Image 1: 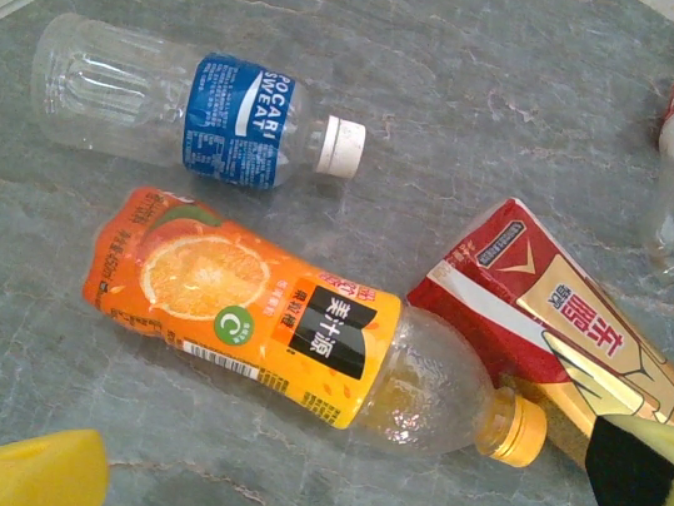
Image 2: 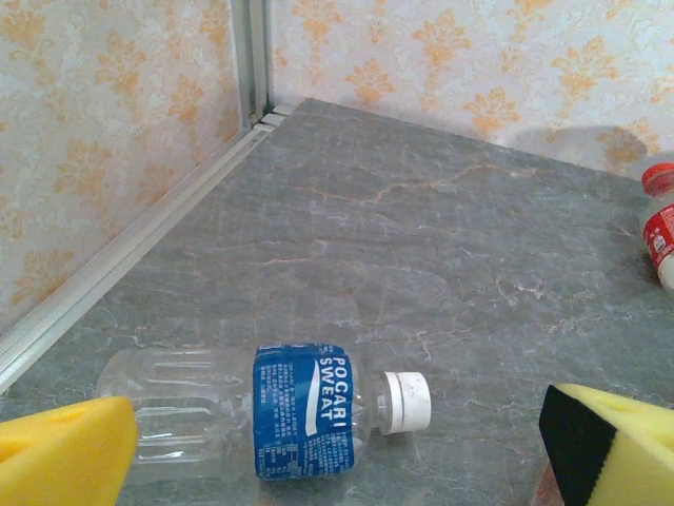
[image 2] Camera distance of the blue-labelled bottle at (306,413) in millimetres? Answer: 189
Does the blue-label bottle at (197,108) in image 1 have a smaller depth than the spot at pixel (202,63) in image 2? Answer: Yes.
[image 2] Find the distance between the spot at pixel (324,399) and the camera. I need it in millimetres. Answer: 193
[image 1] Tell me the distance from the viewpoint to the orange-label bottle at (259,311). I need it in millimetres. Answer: 194
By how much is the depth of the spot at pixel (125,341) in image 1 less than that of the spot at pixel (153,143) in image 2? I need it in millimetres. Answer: 178
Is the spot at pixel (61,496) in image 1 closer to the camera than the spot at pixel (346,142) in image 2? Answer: Yes.
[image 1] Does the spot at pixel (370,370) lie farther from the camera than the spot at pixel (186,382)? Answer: No.
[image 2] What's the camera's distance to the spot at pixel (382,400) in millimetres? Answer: 210
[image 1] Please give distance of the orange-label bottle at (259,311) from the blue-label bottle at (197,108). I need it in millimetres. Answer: 105
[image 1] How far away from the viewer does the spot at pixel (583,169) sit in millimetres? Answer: 346
